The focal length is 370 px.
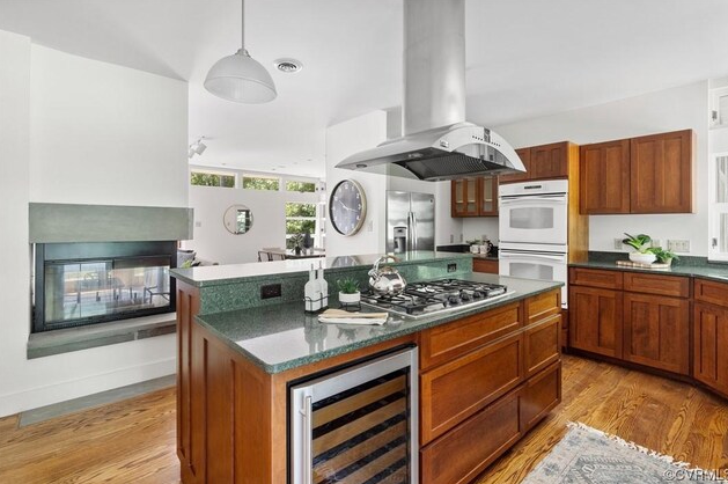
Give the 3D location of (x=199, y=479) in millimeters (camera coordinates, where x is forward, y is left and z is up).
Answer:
(1662, 743, -1076)

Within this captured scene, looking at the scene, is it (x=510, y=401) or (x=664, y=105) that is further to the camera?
(x=664, y=105)

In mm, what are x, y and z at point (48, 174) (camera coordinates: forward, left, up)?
(2937, 2519, 540)

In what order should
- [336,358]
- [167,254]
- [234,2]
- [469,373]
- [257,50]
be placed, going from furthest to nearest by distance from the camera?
[167,254] → [257,50] → [234,2] → [469,373] → [336,358]

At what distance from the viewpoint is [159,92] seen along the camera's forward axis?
3412mm

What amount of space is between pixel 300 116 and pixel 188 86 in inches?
52.8

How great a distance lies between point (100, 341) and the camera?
9.85 ft

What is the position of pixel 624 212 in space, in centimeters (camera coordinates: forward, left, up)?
(362, -258, 29)

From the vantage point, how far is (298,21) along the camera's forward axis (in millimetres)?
2477

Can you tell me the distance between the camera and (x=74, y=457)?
213 cm

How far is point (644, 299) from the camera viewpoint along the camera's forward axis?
329 centimetres

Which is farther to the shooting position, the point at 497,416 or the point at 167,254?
the point at 167,254

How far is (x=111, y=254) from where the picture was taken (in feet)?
10.7

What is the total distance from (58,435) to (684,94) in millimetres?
5805

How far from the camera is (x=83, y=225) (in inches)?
119

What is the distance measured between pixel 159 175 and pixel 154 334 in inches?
57.1

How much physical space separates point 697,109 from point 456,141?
10.5 feet

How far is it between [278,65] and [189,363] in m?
2.48

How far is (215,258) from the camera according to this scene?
830 centimetres

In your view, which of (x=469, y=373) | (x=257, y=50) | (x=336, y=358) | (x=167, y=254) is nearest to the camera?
(x=336, y=358)

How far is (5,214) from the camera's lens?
8.82 feet

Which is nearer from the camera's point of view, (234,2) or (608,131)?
(234,2)

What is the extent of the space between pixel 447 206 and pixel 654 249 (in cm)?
248
